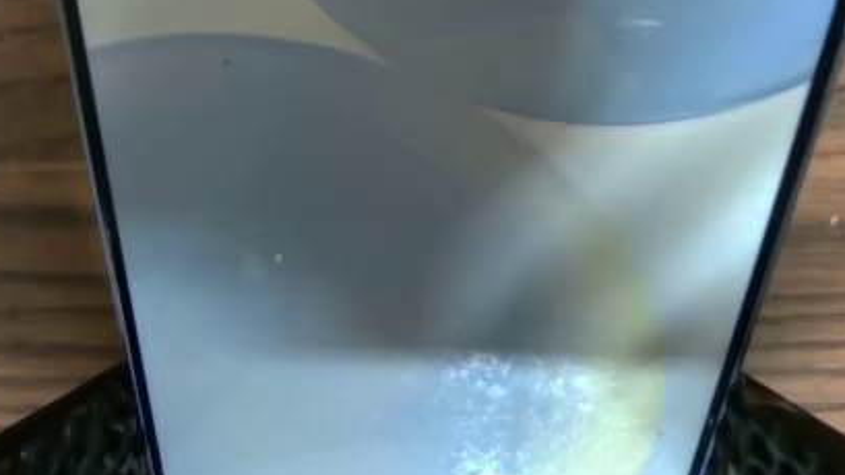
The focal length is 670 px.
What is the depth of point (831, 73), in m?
0.063
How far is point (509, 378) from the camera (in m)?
0.080
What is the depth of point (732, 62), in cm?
6.1
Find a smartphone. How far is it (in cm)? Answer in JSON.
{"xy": [455, 81], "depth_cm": 6.3}
